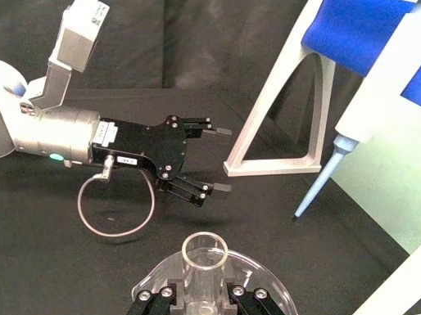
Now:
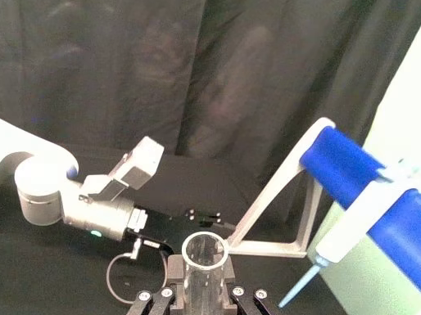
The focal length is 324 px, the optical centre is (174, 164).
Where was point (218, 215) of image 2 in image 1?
[208, 120]
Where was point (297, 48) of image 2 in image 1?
out of view
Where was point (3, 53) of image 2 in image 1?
out of view
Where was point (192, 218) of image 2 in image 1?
[175, 125]
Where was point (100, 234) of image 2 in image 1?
[61, 157]
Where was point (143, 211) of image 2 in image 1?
[112, 123]
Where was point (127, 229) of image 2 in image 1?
[93, 145]
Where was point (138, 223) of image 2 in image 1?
[107, 137]
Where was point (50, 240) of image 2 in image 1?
[17, 184]
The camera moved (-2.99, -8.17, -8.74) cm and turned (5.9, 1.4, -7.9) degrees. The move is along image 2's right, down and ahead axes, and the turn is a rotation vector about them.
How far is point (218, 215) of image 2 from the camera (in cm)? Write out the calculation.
In image 1: (208, 120)
Lens distortion: small
Corrected for the turn = (208, 120) rotated by (-5.9, -1.4, 7.9) degrees = (203, 158)
Disparity in y = 158 - 215 = -57 px
Pixels from centre = 158 - 164 = -6 px
Depth = (focal length * move down - pixels from centre * move ahead) / disparity = (324 * (-8.17) - (-6) * (-8.74)) / (-57) = (-2647.08 - 52.44) / (-57) = -2699.52 / (-57) = 47.4 cm
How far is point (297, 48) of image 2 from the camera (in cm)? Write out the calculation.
In image 1: out of view, so can't triangulate
Estimated depth ~ 78.4 cm
